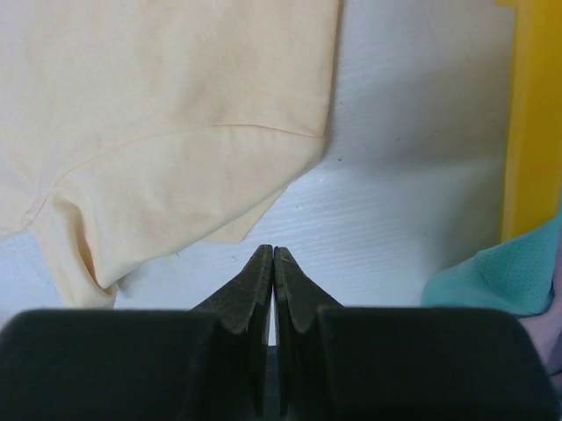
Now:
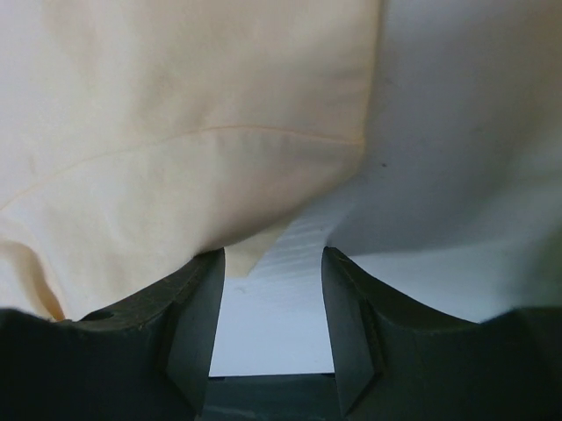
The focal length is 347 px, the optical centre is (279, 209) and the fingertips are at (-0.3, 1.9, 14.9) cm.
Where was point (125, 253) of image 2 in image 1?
[153, 209]
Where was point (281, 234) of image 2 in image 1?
[268, 209]
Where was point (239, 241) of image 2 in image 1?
[239, 214]
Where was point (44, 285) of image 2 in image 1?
[83, 238]
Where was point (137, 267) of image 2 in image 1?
[161, 220]
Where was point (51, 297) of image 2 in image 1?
[86, 249]
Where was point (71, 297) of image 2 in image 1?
[107, 242]
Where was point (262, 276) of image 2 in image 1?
[249, 246]
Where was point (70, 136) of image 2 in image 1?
[131, 122]
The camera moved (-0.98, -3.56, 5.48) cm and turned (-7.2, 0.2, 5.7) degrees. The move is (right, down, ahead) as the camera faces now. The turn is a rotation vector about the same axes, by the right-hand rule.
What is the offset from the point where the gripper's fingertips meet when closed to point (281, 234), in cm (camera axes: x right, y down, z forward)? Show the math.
Match in image 1: (268, 209)
Lens distortion: small
Without the rotation = (268, 209) rotated by (7.2, -0.2, -5.7) degrees = (265, 166)
Shift in y = 166 - 234 = -68 px
Pixels from centre = 166 - 209 = -43 px
Depth = (focal length · move down - pixels from centre · move ahead) / shift = (347 · (-3.56) - (-43) · 5.48) / (-68) = (-1235.32 - (-235.64)) / (-68) = -999.68 / (-68) = 14.7 cm
Right of the camera = (x - centre x) · depth / focal length = (281 - 279) · 14.7 / 347 = 0.1 cm
Down from the camera = (y - centre y) · depth / focal length = (234 - 209) · 14.7 / 347 = 1.1 cm
Offset = (right, down, depth) - fingertips = (0.1, 1.1, 14.7) - (-0.3, 1.9, 14.9) = (0.4, -0.8, -0.2) cm
Is that point where the fingertips would close? yes
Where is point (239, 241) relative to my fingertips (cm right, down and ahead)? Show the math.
Match in image 1: (239, 214)
Lens distortion: small
Without the rotation = (239, 214) rotated by (7.2, -0.2, -5.7) degrees = (236, 174)
Shift in y = 174 - 241 = -67 px
Pixels from centre = 174 - 209 = -35 px
Depth = (focal length · move down - pixels from centre · move ahead) / shift = (347 · (-3.56) - (-35) · 5.48) / (-67) = (-1235.32 - (-191.8)) / (-67) = -1043.52 / (-67) = 15.6 cm
Right of the camera = (x - centre x) · depth / focal length = (239 - 279) · 15.6 / 347 = -1.8 cm
Down from the camera = (y - centre y) · depth / focal length = (241 - 209) · 15.6 / 347 = 1.4 cm
Offset = (right, down, depth) - fingertips = (-1.8, 1.4, 15.6) - (-0.3, 1.9, 14.9) = (-1.5, -0.5, 0.7) cm
Is that point where the fingertips would close? maybe
